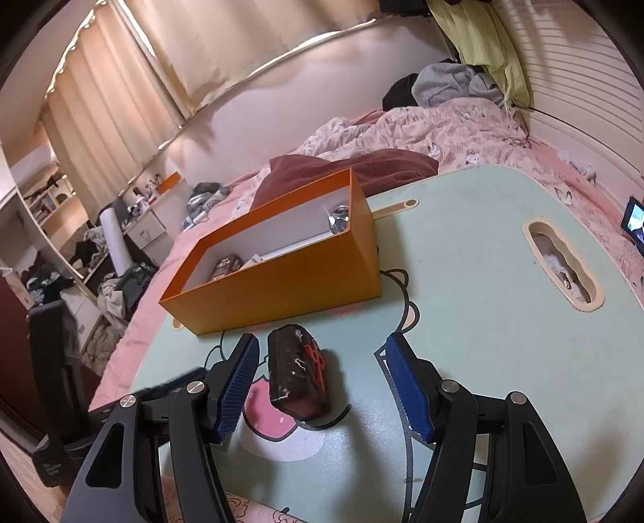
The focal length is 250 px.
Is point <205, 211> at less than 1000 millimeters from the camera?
no
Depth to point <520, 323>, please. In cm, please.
I'd estimate 11.9 centimeters.
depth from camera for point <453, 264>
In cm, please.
18.0 centimeters or so.
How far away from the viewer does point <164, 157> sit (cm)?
Roughly 133.6 centimeters.
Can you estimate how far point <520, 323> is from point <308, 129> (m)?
I'd say 1.380 meters.
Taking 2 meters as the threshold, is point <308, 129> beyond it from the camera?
no
